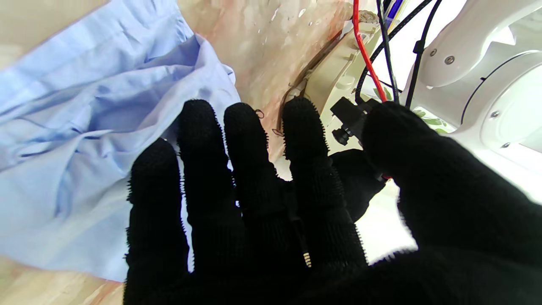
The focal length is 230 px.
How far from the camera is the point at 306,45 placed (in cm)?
35.3

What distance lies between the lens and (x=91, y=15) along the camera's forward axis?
114 mm

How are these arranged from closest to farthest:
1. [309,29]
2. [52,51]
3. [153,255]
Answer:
1. [153,255]
2. [52,51]
3. [309,29]

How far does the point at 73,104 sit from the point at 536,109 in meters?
0.32

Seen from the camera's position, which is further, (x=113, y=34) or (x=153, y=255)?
(x=113, y=34)

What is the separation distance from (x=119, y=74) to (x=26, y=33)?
0.04 metres

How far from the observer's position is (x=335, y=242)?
0.283ft

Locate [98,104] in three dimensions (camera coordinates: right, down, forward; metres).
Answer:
(-0.098, -0.027, 0.129)

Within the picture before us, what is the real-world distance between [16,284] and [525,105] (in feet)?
1.30

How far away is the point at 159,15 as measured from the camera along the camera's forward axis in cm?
14.1

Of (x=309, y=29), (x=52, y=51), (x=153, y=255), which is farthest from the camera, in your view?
(x=309, y=29)

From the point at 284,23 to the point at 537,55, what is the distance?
8.68 inches

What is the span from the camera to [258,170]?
0.10 m

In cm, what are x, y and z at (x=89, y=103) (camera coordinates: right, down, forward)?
(-10.1, -2.7, 12.6)

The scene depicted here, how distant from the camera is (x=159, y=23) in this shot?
0.471 feet

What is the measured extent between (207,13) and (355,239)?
180mm

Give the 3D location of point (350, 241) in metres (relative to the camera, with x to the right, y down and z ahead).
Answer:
(0.029, 0.034, 0.087)

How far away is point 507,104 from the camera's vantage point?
17.5 cm

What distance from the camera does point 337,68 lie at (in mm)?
391

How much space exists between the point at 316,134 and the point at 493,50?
0.19 metres

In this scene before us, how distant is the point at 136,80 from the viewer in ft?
0.44

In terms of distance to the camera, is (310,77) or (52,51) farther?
(310,77)

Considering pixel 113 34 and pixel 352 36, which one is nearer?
pixel 113 34
